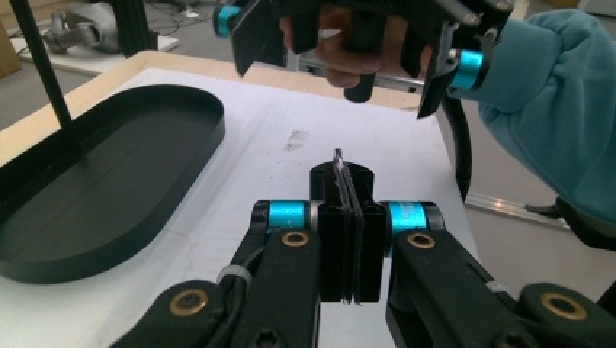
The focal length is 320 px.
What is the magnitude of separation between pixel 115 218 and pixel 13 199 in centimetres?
9.6

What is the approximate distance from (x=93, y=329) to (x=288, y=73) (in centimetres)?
50.8

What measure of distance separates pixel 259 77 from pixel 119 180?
32.4 cm

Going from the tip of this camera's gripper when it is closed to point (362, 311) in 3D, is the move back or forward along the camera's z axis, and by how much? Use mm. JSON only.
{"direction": "forward", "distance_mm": 140}

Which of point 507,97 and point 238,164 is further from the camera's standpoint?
point 238,164

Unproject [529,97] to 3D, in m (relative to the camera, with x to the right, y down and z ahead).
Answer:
(0.182, -0.063, 0.257)

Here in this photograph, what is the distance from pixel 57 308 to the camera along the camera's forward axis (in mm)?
232

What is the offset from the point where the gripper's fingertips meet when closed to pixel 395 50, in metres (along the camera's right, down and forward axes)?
(0.057, -0.102, 0.127)

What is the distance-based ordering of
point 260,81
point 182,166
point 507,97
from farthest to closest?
point 260,81, point 182,166, point 507,97

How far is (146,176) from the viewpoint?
0.345 m

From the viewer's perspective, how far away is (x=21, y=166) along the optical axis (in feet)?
0.998

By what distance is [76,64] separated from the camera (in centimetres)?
185.0

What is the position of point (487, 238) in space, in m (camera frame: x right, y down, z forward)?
(0.727, 0.262, 1.273)

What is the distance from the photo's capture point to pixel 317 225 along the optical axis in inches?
3.29

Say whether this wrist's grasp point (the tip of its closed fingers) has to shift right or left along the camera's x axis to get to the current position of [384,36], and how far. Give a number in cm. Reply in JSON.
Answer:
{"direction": "right", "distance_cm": 4.7}

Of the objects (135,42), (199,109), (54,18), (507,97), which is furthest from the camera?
(54,18)

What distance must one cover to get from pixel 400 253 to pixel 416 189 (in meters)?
0.325

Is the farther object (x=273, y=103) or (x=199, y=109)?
(x=273, y=103)

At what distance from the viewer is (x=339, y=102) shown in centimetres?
52.2

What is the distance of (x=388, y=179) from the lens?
15.09 inches

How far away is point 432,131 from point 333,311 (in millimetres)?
334

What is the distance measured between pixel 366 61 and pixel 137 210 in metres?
0.253

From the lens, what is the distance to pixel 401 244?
70 millimetres

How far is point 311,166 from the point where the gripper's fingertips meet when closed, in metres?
0.275

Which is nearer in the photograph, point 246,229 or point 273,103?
point 246,229

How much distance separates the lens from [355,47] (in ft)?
0.719

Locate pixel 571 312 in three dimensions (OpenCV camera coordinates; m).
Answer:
(0.042, 0.022, 0.050)
